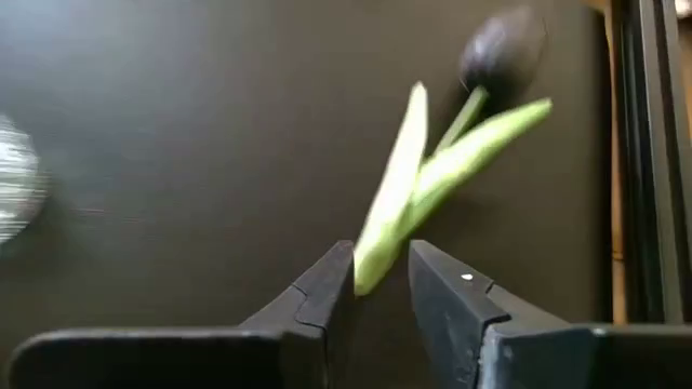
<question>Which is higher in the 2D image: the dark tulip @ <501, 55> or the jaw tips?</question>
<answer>In the 2D image, the dark tulip @ <501, 55> appears higher than the jaw tips.</answer>
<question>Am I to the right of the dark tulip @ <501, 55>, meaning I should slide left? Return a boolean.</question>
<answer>False</answer>
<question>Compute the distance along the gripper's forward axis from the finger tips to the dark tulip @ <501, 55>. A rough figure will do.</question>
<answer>The approach-axis offset between the TCP and the dark tulip @ <501, 55> is 3 inches.</answer>
